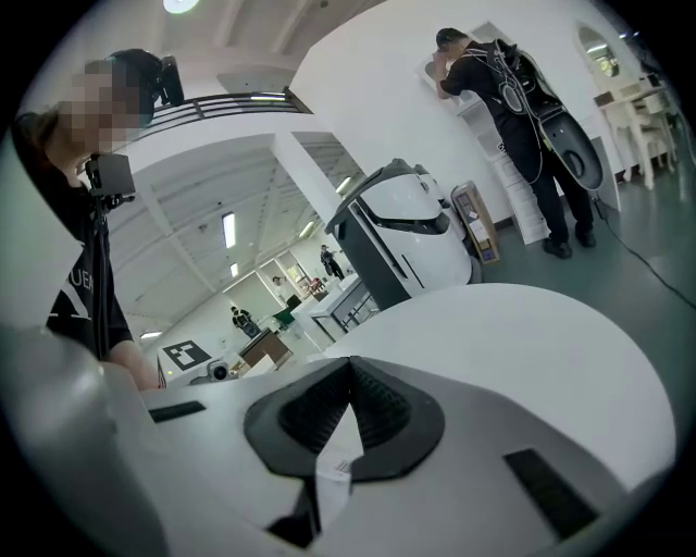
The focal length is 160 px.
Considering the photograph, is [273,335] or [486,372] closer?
[486,372]

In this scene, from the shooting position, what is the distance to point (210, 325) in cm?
434.7

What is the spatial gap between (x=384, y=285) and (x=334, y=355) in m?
0.827

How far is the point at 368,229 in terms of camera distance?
0.963 m

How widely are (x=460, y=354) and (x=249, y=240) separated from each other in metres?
5.277

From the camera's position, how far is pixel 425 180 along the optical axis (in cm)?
130.8

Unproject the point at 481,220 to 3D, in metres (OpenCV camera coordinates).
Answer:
(1.049, -0.452, 1.079)

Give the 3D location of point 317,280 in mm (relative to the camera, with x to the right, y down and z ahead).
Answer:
(-1222, 133, 5920)

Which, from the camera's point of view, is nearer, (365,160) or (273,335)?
(365,160)

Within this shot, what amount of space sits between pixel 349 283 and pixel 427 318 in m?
1.376

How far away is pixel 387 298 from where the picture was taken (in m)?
1.161

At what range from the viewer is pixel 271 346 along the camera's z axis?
3005 millimetres

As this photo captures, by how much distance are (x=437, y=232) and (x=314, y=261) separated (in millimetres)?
5481

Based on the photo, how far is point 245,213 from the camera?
2988mm

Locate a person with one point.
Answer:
(522, 121)

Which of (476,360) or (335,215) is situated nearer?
(476,360)

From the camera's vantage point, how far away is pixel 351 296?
1.538 m

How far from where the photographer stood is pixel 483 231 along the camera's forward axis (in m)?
1.109
